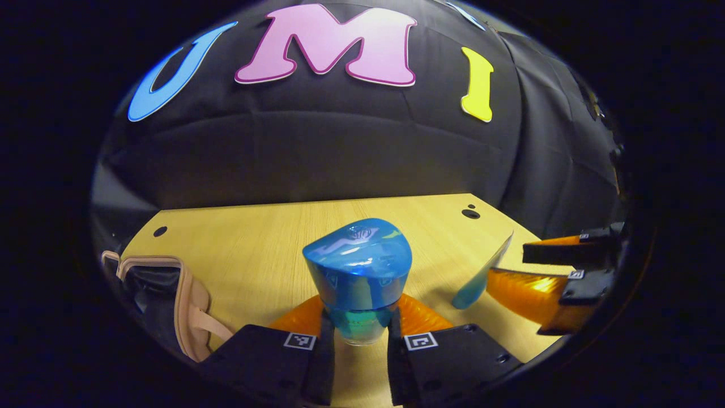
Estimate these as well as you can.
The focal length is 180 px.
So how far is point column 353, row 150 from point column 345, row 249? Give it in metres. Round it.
About 0.34 m
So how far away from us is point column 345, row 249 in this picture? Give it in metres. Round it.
About 0.08 m
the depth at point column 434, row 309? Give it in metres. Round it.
About 0.20 m
